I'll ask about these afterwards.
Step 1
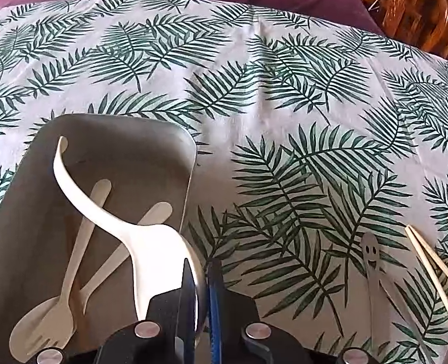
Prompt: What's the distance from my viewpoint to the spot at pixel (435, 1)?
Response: 52.2 centimetres

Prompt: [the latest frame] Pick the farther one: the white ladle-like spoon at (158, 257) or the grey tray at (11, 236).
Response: the grey tray

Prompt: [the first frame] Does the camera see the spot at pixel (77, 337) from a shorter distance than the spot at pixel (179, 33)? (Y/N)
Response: Y

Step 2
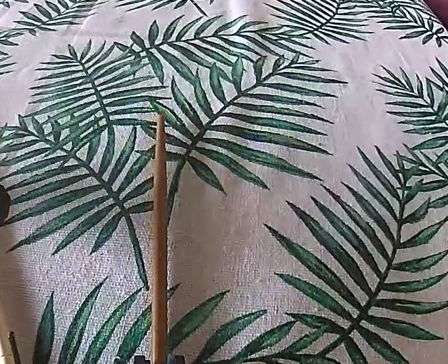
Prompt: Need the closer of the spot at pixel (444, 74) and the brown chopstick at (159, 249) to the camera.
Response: the brown chopstick at (159, 249)

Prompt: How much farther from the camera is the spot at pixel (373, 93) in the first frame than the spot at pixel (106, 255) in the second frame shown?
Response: 22.2 centimetres

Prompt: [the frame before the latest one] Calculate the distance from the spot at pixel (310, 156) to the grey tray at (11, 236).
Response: 26.1 centimetres

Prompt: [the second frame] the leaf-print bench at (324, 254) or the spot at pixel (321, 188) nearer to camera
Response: the leaf-print bench at (324, 254)

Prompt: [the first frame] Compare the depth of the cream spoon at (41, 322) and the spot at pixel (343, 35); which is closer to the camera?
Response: the cream spoon at (41, 322)

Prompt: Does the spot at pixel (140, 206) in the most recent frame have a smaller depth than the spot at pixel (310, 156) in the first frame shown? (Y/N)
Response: Y

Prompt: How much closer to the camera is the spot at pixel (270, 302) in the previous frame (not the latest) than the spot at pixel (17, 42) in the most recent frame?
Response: 5.8 centimetres

